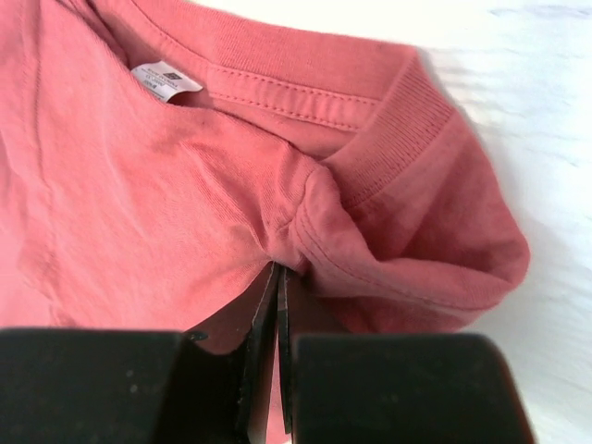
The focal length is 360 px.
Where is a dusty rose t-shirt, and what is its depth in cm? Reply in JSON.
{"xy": [319, 157], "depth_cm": 12.0}
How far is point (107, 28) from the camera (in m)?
0.150
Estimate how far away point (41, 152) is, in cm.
19.2
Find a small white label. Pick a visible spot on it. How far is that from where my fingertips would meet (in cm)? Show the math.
Where the fingertips would meet: at (280, 268), depth ≈ 14.9 cm
Small white label: at (163, 80), depth ≈ 13.4 cm
Forward = object depth - fingertip depth = 13.4 - 14.9 = -1.5 cm
Right of the fingertips ≈ -4.3 cm
Down from the fingertips ≈ -7.1 cm
Straight-line distance = sqrt(forward^2 + right^2 + down^2) = sqrt((-1.5)^2 + (-4.3)^2 + (-7.1)^2) = 8.4 cm
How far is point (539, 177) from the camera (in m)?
0.093
